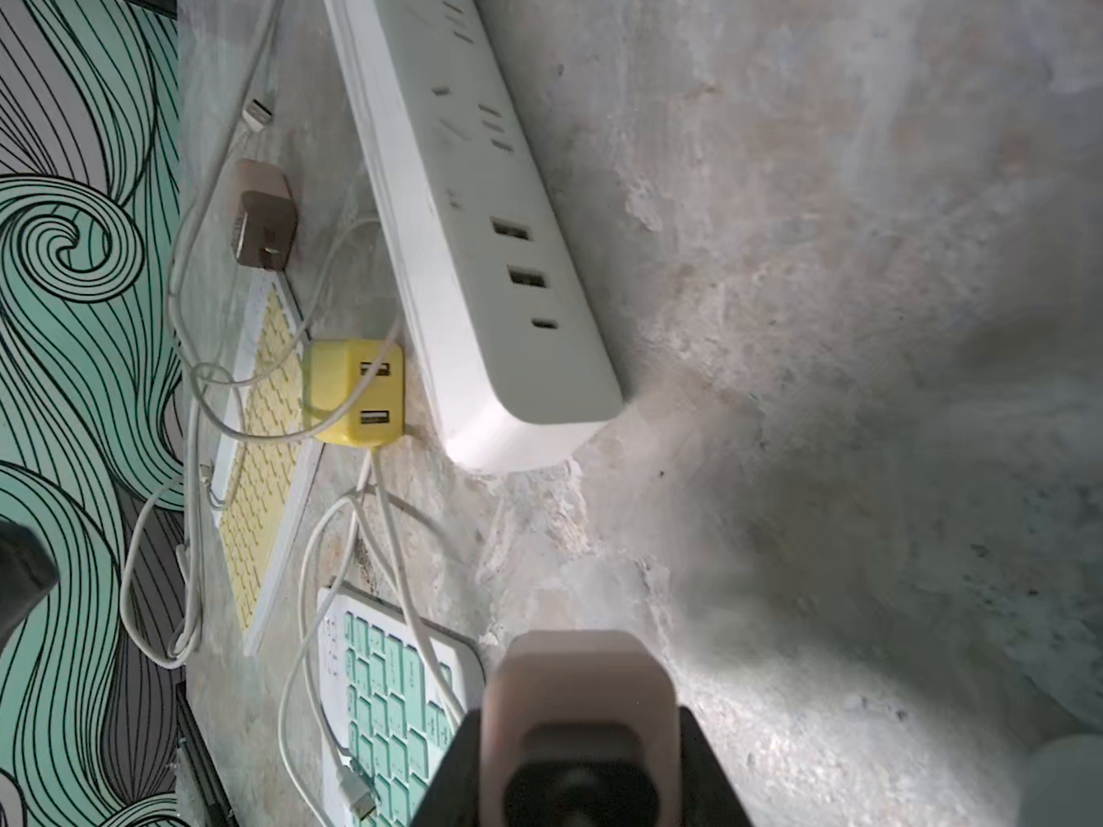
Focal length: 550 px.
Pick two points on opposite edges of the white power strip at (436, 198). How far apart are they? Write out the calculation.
Physical span ≈ 4.6 cm
Edge pixels: (378, 216), (537, 167)
Span in the image = √((537 − 378)² + (216 − 167)²) = 166 px
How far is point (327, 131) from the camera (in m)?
0.279
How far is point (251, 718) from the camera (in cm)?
42.9
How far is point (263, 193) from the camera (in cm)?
30.9
